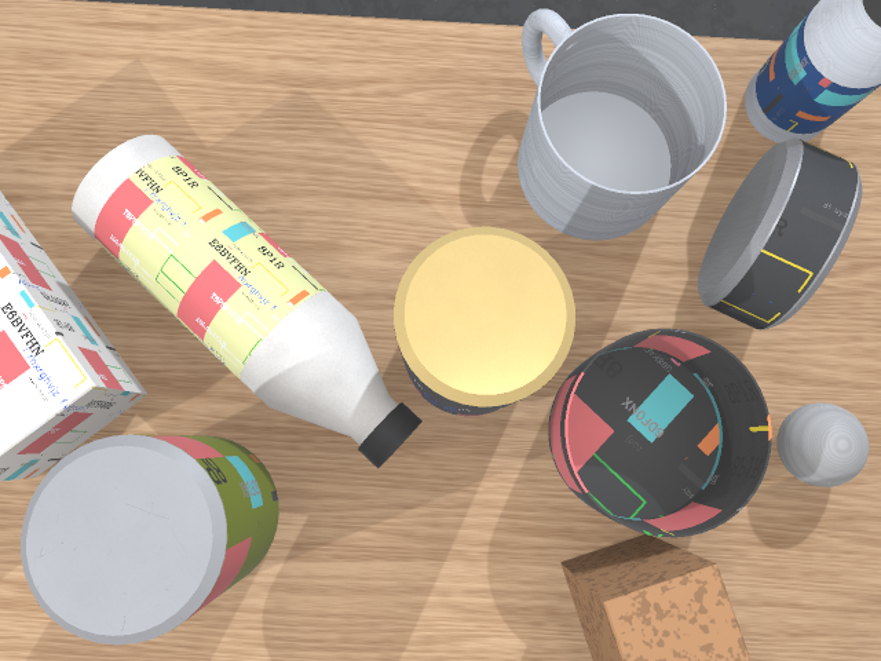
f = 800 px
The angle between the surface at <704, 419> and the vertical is 90°.
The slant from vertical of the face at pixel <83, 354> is 0°.
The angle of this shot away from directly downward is 8°.
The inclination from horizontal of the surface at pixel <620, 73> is 90°.
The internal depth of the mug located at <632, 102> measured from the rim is 0.08 m.
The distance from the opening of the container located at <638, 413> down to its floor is 0.06 m.
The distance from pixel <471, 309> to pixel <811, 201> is 0.16 m.
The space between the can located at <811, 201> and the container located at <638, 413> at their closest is 0.02 m.
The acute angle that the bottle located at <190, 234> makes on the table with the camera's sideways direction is 43°.
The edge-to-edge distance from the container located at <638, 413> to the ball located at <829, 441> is 0.02 m.
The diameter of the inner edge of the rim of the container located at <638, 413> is 0.09 m.
